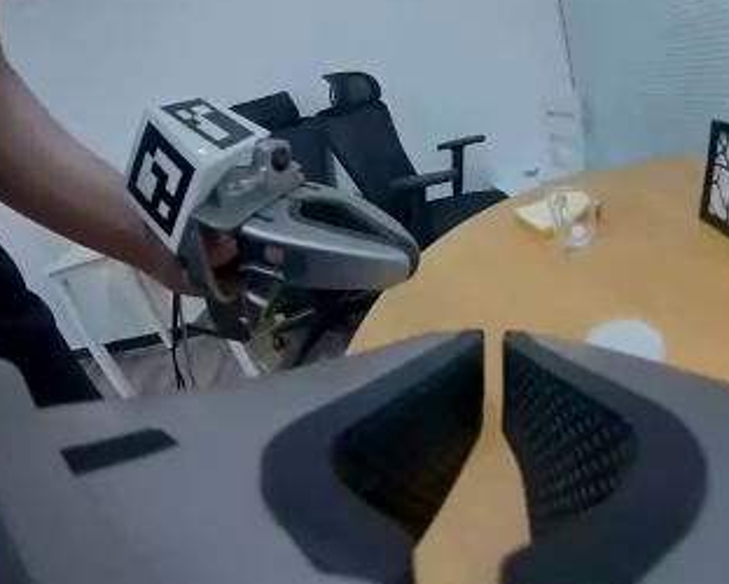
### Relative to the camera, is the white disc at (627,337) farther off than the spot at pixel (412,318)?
No

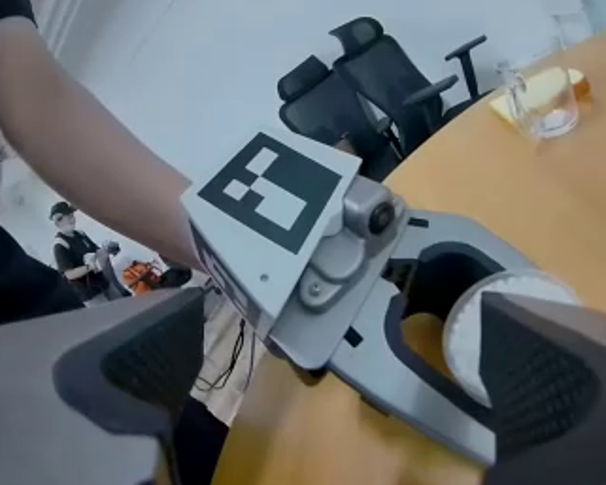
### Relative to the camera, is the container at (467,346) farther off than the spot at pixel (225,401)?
No

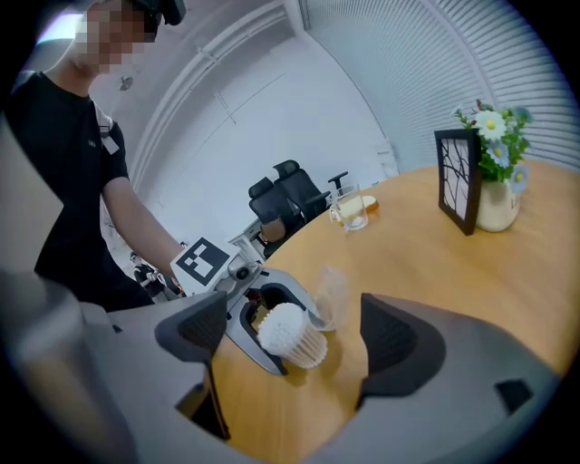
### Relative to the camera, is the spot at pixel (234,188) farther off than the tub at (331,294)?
Yes

